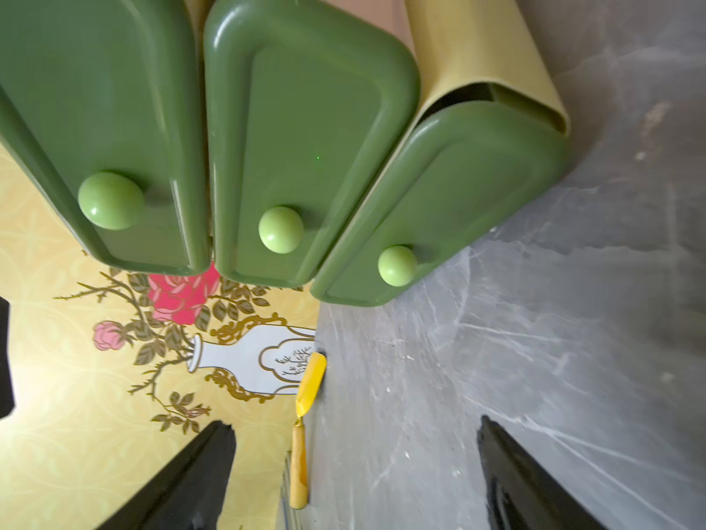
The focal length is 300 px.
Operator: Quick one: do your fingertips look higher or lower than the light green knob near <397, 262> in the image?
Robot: In the image, the fingertips appear lower than the light green knob near <397, 262>.
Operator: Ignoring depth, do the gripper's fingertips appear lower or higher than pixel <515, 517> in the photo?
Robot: The gripper's fingertips are higher in the photo.
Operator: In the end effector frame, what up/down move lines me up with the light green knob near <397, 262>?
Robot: A correction of 1.4 cm up.
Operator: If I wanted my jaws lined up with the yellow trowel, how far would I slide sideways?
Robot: Close to 5.6 cm left.
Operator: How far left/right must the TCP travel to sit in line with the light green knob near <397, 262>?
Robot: Approximately 2.8 cm right.
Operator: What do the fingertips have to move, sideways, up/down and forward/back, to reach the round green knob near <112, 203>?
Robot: The round green knob near <112, 203> is 10.5 cm left, 5.2 cm up and 6.6 cm forward.
